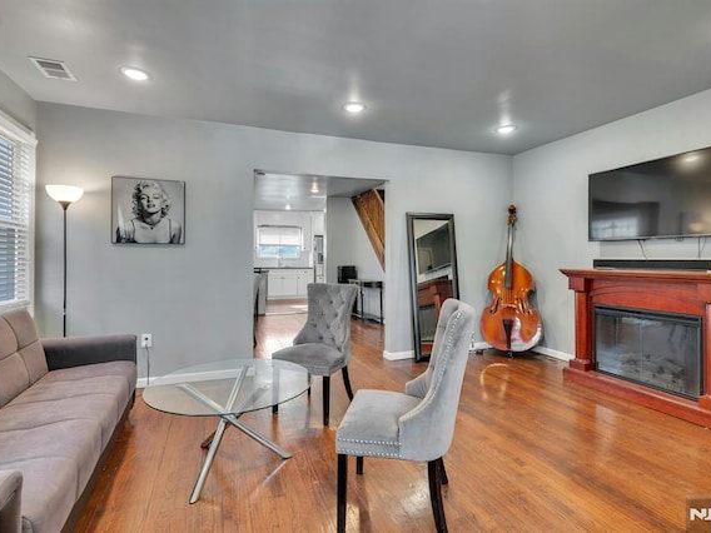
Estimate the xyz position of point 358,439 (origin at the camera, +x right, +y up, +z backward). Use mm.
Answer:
(15, -737, -1706)

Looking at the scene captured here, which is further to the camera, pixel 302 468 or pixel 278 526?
pixel 302 468

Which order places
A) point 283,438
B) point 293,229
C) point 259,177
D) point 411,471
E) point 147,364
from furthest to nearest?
point 293,229, point 259,177, point 147,364, point 283,438, point 411,471

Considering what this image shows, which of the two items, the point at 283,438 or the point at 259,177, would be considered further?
the point at 259,177

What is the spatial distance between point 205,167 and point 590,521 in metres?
3.87

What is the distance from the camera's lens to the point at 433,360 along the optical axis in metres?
1.97

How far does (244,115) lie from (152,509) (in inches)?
121

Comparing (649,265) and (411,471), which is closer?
(411,471)

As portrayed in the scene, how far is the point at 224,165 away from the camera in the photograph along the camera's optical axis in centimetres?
394

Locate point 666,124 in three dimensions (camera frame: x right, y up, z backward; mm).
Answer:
(2685, 1226, -3391)

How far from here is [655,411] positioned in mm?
3032

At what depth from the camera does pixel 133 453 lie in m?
2.47

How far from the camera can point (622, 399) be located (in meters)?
3.28

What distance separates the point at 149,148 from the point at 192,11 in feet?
6.23

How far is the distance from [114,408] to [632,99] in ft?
14.2

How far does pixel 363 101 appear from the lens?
3319mm

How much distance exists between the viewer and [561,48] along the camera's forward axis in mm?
2460

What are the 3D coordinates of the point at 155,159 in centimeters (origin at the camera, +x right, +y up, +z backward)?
(-183, 98, -373)

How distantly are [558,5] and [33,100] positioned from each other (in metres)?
3.91

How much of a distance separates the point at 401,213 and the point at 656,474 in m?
3.27

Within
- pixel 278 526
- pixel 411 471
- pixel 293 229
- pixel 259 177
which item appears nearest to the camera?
pixel 278 526

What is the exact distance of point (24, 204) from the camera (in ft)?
10.6

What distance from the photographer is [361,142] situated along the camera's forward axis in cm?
444
